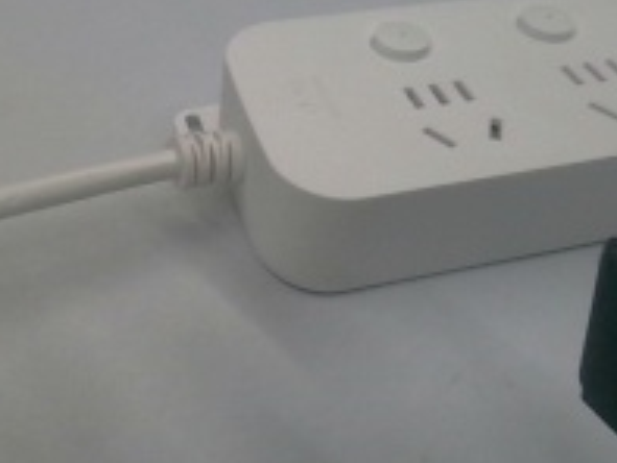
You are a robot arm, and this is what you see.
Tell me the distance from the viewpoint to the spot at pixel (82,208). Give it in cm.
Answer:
16.3
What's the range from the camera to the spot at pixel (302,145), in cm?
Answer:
14.0
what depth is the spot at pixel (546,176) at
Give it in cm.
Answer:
14.8
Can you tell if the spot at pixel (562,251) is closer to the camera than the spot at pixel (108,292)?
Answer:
No.
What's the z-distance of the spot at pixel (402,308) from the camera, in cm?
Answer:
15.6
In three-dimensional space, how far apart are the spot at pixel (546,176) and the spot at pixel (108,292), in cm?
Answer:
9.6
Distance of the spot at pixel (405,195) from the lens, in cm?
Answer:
13.7
